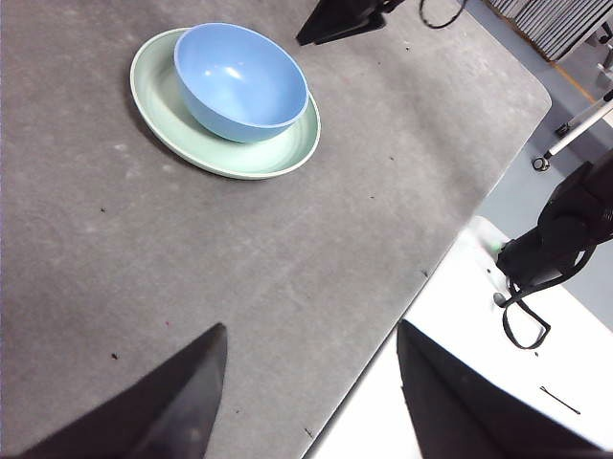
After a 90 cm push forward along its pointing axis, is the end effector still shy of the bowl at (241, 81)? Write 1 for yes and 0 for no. 0
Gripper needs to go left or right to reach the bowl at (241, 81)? Left, no doubt.
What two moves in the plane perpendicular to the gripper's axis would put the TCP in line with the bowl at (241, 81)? It's 8.3 cm to the left and 5.6 cm up in the gripper's frame.
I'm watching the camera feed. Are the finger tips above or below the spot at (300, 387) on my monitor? In the picture, the finger tips are above the spot at (300, 387).
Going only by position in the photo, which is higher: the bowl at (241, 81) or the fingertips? The bowl at (241, 81) is higher in the photo.
